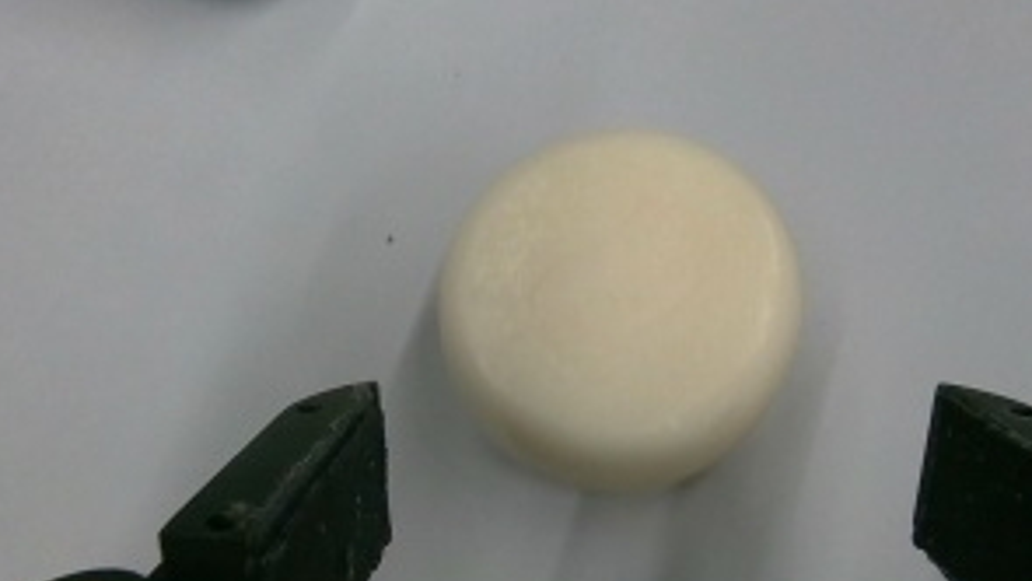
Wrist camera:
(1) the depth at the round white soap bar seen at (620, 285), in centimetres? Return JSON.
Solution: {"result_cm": 13.1}
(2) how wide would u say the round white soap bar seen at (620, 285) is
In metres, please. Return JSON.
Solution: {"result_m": 0.062}
